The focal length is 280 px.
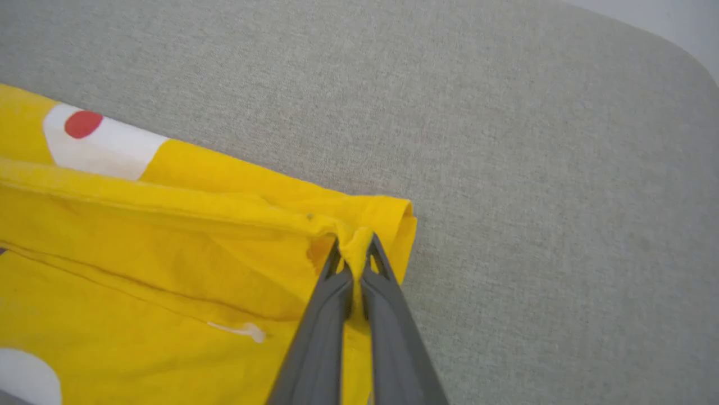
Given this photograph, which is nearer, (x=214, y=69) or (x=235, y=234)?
(x=235, y=234)

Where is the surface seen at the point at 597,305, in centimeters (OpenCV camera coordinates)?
(13.3, 4.6, 15.1)

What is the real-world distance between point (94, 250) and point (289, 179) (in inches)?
4.11

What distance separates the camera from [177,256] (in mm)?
135

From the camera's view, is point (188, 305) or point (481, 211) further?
point (481, 211)

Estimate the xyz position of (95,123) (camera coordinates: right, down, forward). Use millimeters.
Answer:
(-149, -56, 150)

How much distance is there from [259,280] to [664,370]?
22.5 centimetres

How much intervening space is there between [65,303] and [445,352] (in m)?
0.190

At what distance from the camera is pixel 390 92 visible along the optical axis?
186 mm

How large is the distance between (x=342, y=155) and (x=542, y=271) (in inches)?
5.25

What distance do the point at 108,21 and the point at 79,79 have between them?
0.062m

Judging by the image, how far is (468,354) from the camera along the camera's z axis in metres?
0.140

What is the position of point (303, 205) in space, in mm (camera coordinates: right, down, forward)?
(-29, -9, 140)

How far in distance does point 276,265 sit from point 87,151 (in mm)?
125

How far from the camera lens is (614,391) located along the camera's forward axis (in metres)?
0.138

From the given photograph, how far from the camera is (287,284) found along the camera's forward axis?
0.435 ft

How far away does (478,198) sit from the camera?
16.6 centimetres

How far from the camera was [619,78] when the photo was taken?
0.212 metres

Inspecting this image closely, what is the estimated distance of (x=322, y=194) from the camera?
0.141m

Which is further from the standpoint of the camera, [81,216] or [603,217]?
[603,217]

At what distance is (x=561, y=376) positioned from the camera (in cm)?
13.9
